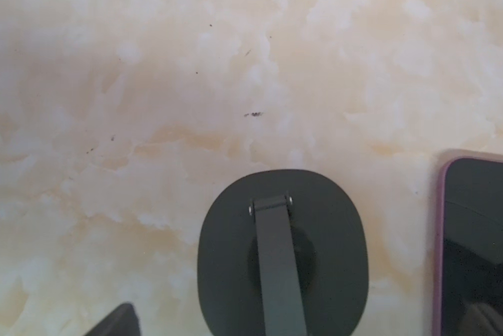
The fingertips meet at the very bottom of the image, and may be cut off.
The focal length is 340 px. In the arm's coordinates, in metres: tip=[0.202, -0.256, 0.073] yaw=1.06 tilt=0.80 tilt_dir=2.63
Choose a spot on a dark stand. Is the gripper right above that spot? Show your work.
Dark stand: pixel (282, 264)
Spot straight below the gripper: (295, 309)
Offset right in the picture ≈ -0.006 m
Offset up in the picture ≈ 0.015 m
Picture right, in the arm's axes = (cos(yaw), sin(yaw)) = (cos(1.06), sin(1.06)) = (0.489, 0.872)
Picture up, in the arm's axes = (-sin(yaw), cos(yaw)) = (-0.872, 0.489)
Move = offset right * picture right + offset up * picture up = -0.006 * (0.489, 0.872) + 0.015 * (-0.872, 0.489) = (-0.016, 0.002) m
Target = tip + move = (0.202, -0.256) + (-0.016, 0.002) = (0.186, -0.254) m
Length of the move = sqrt((-0.016)^2 + 0.002^2) = 0.016 m
Lined up (within 0.02 m)? 0.016 < 0.02, so yes
